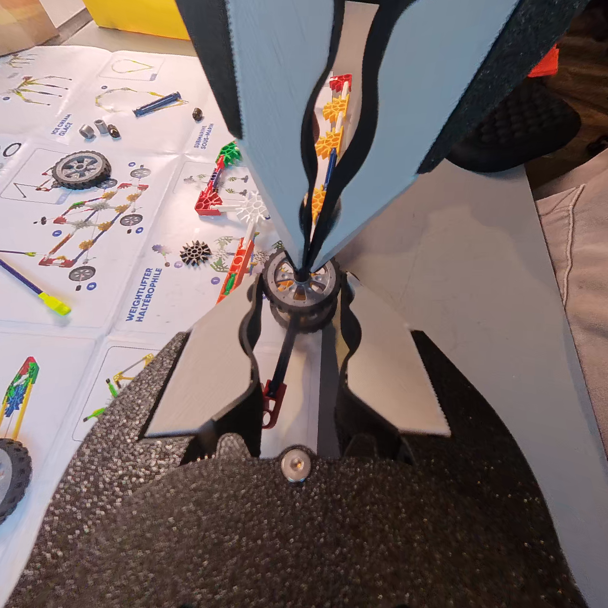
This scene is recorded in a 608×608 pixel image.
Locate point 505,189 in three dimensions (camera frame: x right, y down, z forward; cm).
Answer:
(19.6, -11.1, 24.8)

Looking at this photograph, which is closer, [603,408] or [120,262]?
[603,408]

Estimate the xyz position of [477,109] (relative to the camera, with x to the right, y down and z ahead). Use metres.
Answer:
(0.046, -0.051, 0.067)

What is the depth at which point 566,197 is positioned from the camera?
0.225 metres

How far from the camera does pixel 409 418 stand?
6.5 centimetres

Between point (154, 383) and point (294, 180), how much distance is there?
7.7 centimetres

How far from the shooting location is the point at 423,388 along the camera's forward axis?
73mm

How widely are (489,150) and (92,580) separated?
1.154ft

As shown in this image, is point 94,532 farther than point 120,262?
No

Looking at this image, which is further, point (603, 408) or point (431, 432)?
point (603, 408)

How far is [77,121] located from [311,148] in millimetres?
330

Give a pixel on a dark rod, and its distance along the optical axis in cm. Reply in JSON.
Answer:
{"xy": [284, 355], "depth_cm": 13.9}

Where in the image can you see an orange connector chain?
(332, 136)

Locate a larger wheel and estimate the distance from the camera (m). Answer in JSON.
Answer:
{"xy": [80, 169], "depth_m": 0.231}

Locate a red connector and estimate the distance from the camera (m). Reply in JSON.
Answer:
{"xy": [273, 401], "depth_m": 0.134}

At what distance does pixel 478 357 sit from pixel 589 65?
316.5 cm

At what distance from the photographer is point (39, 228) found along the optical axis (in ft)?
0.680

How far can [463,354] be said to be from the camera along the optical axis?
17.6 cm

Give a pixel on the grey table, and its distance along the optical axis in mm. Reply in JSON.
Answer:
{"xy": [460, 296], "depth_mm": 196}

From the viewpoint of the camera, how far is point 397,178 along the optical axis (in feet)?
0.274

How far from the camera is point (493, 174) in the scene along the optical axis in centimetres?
25.6

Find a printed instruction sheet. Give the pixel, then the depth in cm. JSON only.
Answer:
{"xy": [148, 296], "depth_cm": 18.6}

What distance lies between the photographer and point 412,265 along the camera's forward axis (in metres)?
0.206
